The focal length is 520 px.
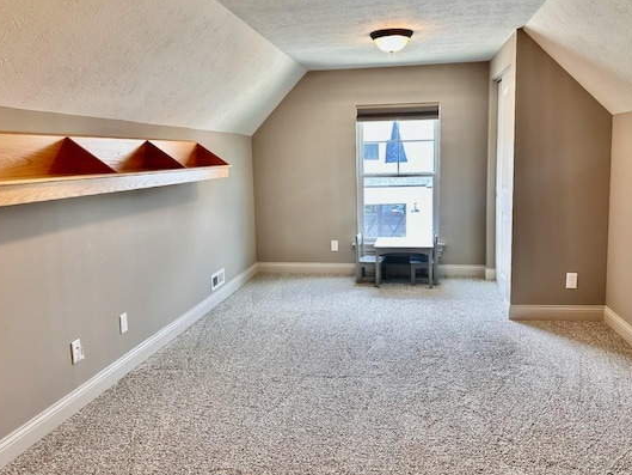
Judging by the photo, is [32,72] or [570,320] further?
[570,320]

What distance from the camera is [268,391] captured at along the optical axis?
9.64ft

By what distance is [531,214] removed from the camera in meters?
3.91

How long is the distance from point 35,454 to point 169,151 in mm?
1972

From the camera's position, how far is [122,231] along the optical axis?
321 centimetres

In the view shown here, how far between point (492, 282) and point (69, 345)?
388 cm

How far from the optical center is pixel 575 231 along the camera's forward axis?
12.7 feet

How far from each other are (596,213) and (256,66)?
2.85m

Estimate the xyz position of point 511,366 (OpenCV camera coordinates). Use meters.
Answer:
(1.20, 0.79, 3.16)

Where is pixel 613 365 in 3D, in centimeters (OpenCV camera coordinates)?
(181, 78, 314)

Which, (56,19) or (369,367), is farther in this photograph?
(369,367)

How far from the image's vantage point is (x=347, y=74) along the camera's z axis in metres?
5.38

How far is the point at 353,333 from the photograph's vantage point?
12.6ft

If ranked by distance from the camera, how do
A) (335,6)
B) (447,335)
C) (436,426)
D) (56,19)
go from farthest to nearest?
(447,335)
(335,6)
(436,426)
(56,19)

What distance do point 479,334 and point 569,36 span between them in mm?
2069

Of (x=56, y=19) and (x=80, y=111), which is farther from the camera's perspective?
(x=80, y=111)

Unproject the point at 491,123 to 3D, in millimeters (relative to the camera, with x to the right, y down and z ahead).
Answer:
(1732, -1120, 5086)

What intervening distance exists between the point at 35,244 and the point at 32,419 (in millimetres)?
823

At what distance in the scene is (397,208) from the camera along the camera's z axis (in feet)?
18.4

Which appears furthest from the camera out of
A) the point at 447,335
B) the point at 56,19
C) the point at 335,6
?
the point at 447,335

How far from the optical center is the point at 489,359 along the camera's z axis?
3283 mm

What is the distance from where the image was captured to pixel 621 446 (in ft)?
7.46

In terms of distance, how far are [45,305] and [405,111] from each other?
3.91m
